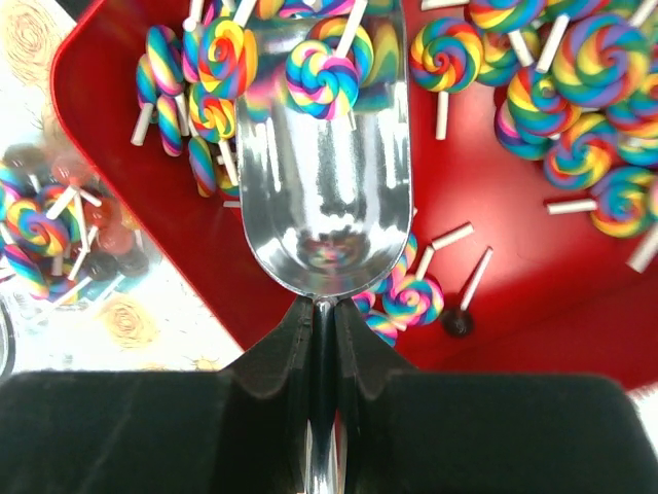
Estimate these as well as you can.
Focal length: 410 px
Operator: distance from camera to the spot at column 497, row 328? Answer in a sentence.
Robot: The depth of the spot at column 497, row 328 is 17.3cm.
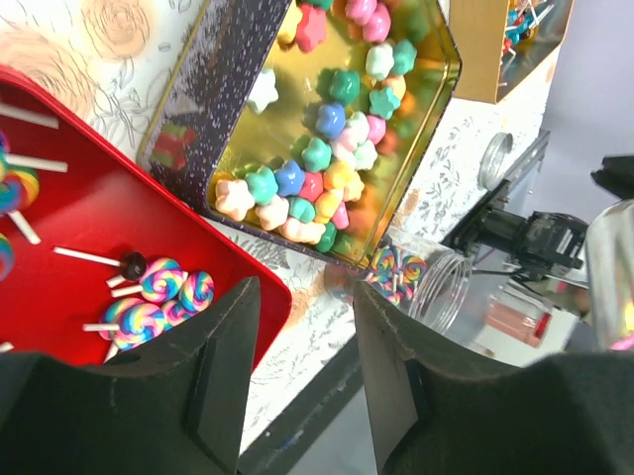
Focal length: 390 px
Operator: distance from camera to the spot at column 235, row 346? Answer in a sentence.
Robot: The depth of the spot at column 235, row 346 is 10.2cm.
